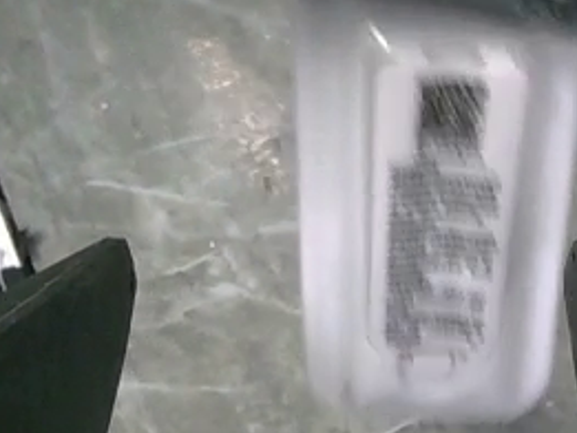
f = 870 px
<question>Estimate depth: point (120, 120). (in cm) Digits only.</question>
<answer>31.3</answer>
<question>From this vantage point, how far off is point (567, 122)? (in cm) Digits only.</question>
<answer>13.8</answer>
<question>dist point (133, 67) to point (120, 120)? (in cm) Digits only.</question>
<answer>1.9</answer>
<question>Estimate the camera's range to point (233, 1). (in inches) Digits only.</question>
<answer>11.9</answer>
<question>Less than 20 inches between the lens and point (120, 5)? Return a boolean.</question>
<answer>True</answer>
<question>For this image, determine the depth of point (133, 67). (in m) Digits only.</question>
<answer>0.311</answer>
